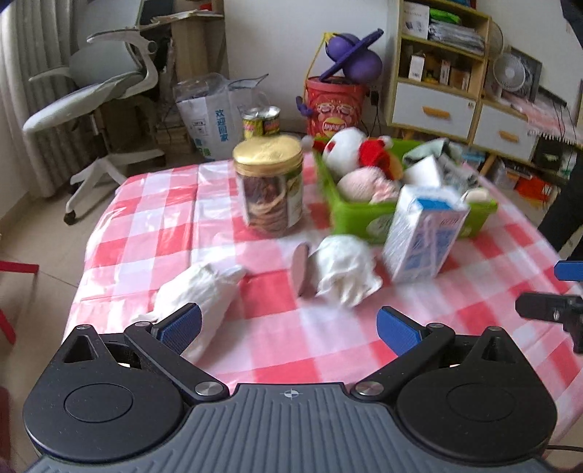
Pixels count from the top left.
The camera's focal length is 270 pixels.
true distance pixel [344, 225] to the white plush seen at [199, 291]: 17.5 centimetres
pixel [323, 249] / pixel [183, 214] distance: 23.5 centimetres
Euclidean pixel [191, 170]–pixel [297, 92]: 99.7 centimetres
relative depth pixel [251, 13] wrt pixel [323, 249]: 67.8 centimetres
